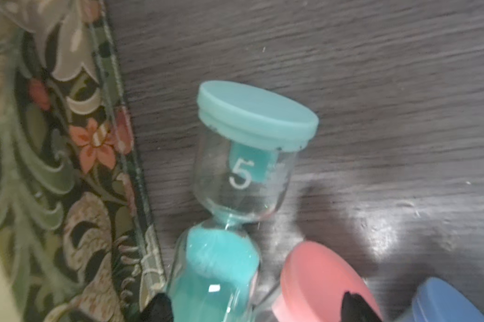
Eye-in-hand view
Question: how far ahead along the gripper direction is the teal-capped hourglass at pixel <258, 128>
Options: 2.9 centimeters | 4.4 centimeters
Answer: 2.9 centimeters

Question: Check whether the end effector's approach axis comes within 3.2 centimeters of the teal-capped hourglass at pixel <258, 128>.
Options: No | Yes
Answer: No

